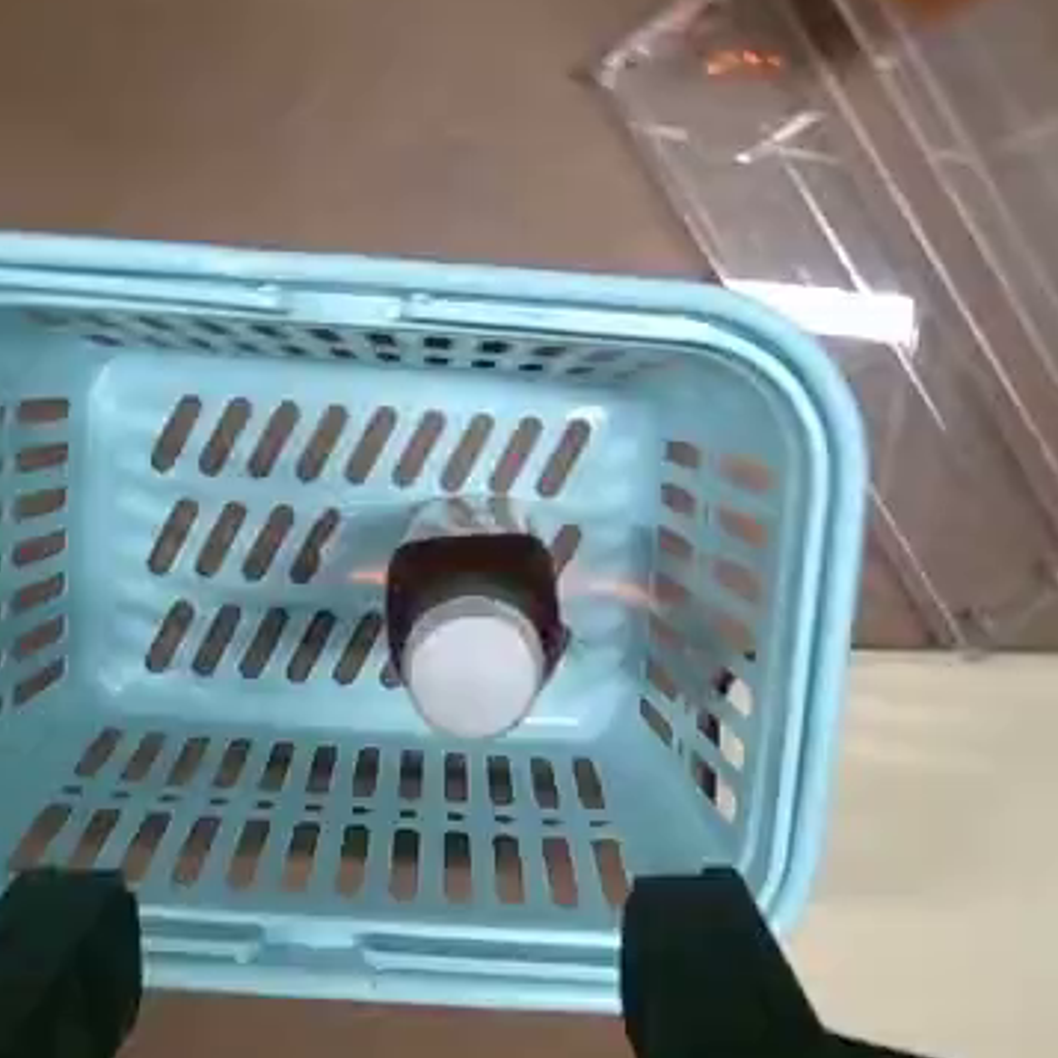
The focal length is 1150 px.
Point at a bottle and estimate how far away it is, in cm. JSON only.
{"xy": [478, 629], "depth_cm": 32.6}
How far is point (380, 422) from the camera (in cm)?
51.8
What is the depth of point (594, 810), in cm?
46.8
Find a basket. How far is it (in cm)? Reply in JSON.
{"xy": [108, 472], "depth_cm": 51.5}
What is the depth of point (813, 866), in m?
0.36
